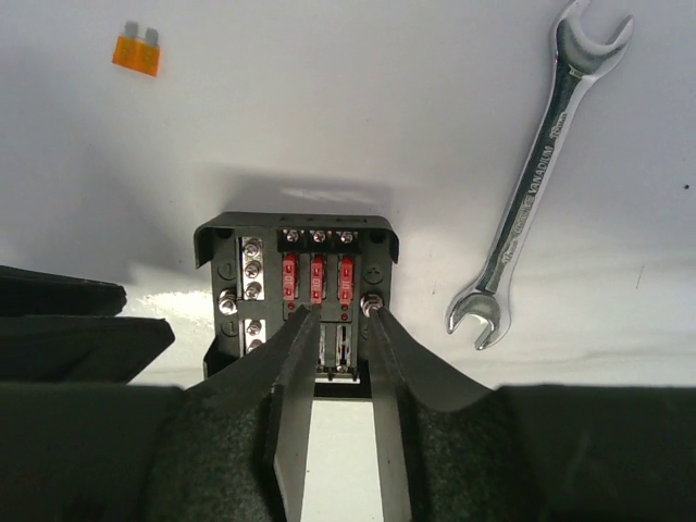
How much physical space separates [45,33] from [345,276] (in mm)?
171

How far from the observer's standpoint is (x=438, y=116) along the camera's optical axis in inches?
7.80

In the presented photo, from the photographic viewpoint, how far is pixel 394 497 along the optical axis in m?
0.070

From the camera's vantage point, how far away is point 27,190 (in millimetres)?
208

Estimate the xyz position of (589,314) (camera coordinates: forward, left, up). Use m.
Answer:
(0.229, -0.129, -0.027)

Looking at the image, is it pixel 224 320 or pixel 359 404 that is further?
pixel 359 404

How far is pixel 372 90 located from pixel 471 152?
0.180 feet

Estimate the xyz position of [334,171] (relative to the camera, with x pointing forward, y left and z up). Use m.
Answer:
(0.205, 0.008, 0.044)

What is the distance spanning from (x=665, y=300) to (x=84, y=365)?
27.7cm

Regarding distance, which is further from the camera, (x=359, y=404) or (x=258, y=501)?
(x=359, y=404)

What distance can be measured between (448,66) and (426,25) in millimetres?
20

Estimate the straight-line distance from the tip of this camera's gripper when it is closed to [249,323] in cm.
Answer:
7.0

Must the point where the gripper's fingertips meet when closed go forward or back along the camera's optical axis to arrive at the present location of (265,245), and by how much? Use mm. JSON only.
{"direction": "forward", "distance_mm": 40}

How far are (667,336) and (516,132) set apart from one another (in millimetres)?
145

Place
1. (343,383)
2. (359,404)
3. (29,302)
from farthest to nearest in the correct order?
(359,404) > (343,383) > (29,302)

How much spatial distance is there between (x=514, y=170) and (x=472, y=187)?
0.022 meters

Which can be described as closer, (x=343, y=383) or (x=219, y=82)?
(x=219, y=82)

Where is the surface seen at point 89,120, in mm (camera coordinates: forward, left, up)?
(198, 122, 67)

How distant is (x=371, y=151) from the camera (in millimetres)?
203

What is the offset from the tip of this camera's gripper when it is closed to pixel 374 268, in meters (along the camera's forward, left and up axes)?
(0.048, -0.016, 0.016)

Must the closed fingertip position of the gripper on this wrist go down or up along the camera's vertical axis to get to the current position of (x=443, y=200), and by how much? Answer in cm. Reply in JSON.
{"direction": "up", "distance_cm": 4.9}

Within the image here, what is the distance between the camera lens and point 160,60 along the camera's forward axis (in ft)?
0.624

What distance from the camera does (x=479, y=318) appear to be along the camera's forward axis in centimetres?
22.4

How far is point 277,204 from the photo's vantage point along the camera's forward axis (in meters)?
0.210

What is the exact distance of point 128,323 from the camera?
0.550 ft

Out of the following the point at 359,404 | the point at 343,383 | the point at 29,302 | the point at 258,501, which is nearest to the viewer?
the point at 258,501

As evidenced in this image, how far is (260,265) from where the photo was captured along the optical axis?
0.192 metres
